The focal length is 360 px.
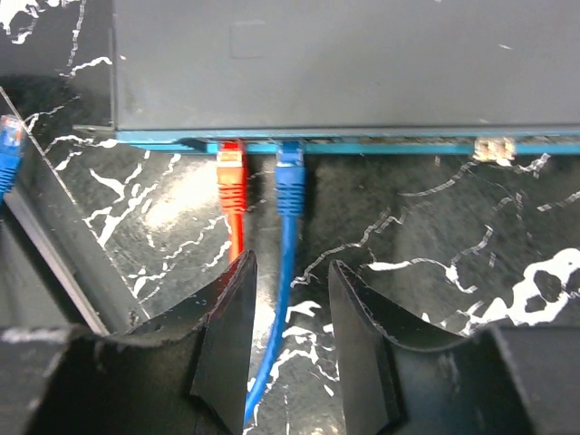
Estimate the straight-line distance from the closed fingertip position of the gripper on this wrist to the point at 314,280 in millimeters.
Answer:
35

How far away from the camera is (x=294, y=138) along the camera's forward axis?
0.458ft

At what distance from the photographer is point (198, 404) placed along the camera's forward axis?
6.6cm

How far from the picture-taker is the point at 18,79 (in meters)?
0.20

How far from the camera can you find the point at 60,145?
0.641ft

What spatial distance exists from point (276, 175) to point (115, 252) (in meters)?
0.10

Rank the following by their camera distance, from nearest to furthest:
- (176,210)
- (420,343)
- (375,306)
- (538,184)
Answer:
1. (420,343)
2. (375,306)
3. (538,184)
4. (176,210)

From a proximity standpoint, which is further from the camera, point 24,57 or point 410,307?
point 24,57

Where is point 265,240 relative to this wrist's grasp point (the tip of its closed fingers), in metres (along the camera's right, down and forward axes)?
(-0.013, -0.010, 0.033)

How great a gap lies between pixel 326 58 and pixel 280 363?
147mm

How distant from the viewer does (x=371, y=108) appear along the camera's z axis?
0.13 meters

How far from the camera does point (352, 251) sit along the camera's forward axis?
6.93 inches

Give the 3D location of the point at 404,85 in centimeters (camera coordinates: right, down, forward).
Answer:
(4.0, -4.8, 12.6)

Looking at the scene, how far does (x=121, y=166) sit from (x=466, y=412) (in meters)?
0.20

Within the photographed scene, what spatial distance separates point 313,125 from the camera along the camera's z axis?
0.13 m

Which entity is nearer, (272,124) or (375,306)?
(375,306)

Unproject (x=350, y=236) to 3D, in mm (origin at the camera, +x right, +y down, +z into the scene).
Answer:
(28, 8, 176)

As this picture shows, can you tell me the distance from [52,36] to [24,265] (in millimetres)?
129

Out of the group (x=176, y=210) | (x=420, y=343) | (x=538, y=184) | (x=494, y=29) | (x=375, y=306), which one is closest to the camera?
(x=420, y=343)

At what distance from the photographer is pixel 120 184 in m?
0.19

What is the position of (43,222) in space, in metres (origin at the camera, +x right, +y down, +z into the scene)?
(-0.146, 0.001, 0.205)

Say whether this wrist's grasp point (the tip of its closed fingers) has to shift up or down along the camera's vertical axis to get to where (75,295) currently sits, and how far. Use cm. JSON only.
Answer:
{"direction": "down", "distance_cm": 2.5}

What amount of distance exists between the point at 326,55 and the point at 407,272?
0.346ft

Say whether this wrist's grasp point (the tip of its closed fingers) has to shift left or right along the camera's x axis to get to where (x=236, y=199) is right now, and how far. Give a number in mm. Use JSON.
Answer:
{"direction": "left", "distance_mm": 25}

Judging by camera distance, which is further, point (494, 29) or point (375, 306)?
point (494, 29)

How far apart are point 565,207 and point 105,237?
232mm

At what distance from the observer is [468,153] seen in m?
0.16
